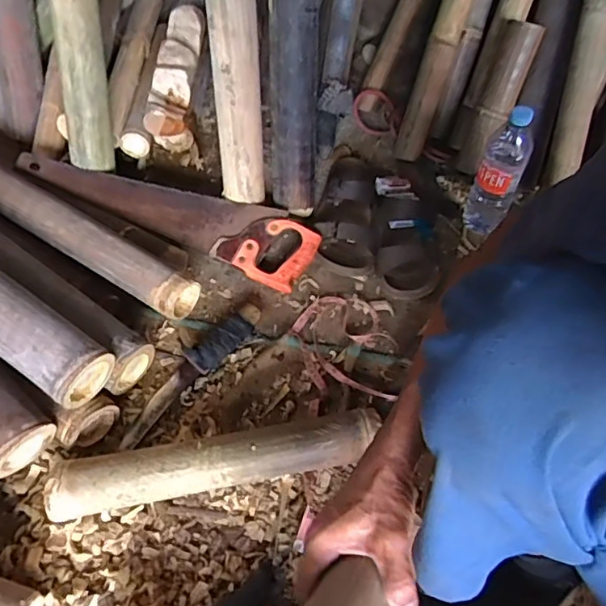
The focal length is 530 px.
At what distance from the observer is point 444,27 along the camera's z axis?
90.0 cm

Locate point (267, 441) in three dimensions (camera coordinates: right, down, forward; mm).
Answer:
(-44, 171, 653)

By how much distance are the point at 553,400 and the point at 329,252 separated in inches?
27.13

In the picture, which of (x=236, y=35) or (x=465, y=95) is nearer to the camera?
(x=236, y=35)

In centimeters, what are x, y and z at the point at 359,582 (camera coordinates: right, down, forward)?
(4.4, 21.9, 41.5)

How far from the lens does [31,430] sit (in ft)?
1.982

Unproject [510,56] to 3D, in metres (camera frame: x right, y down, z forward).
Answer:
(0.351, -0.418, 0.893)

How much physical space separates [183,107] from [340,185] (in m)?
0.338

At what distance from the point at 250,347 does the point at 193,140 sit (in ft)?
1.464

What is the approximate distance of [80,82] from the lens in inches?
31.73

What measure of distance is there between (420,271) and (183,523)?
0.511 metres

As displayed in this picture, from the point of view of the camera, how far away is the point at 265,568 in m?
0.617

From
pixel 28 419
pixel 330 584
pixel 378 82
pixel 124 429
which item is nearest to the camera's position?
pixel 330 584

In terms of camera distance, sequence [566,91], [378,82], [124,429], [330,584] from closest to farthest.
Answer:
[330,584]
[124,429]
[566,91]
[378,82]

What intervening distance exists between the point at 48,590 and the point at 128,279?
0.387 m

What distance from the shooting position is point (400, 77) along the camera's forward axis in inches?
46.99

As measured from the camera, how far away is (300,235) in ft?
2.848

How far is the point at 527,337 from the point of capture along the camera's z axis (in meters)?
0.214

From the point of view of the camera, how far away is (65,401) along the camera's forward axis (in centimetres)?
61.7

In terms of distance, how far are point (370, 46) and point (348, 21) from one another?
24.5 centimetres

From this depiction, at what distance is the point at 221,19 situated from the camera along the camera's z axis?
729 mm

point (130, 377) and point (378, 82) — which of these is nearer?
point (130, 377)

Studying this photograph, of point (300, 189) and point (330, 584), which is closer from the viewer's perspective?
point (330, 584)
